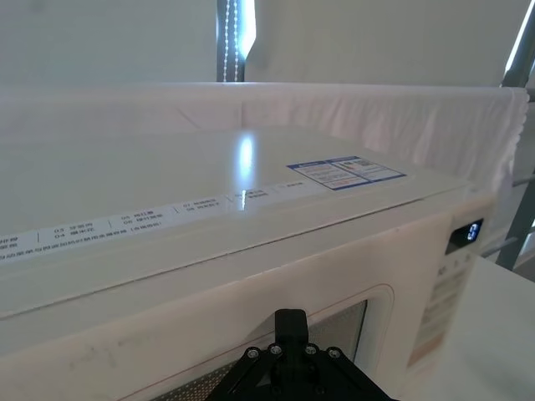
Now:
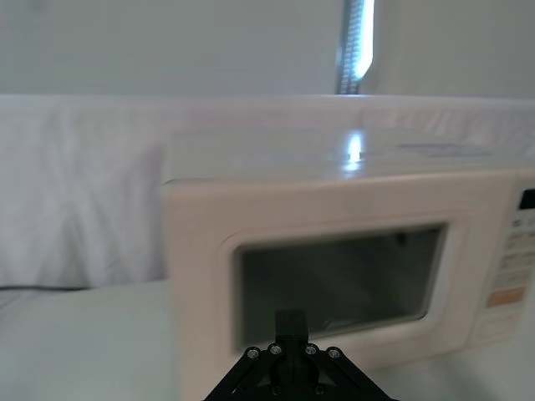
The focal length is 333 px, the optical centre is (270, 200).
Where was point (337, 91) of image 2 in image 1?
[218, 75]
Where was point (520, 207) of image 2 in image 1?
[446, 252]
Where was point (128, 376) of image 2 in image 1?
out of view
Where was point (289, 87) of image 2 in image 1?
[155, 68]
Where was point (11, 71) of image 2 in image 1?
out of view
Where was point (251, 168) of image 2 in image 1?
out of view
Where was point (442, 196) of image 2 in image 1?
[357, 270]
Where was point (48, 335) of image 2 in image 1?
out of view
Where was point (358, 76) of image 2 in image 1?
[242, 55]
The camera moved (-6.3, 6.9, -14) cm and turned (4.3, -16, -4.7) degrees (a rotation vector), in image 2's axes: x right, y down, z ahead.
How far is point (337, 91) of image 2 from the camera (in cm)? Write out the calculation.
In image 1: (218, 75)
Lens distortion: small
Without the rotation = (218, 75) rotated by (-4.3, 16, 4.7) degrees = (321, 103)
Shift in x = 321 − 337 = -16 px
Pixels from centre = 321 − 270 = 51 px
Depth = (focal length × move right − pixels from centre × move ahead) / shift = (333 × (-6.3) − 51 × (-14)) / (-16) = (-2097.9 − (-714)) / (-16) = -1383.9 / (-16) = 86.5 cm
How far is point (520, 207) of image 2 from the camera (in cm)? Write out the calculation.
In image 1: (446, 252)
Lens distortion: small
Without the rotation = (446, 252) rotated by (-4.3, 16, 4.7) degrees = (587, 315)
Shift in y = 315 − 207 = 108 px
Pixels from centre = 315 − 200 = 115 px
Depth = (focal length × move down − pixels from centre × move ahead) / shift = (333 × 6.9 − 115 × (-14)) / 108 = (2297.7 − (-1610)) / 108 = 3907.7 / 108 = 36.2 cm
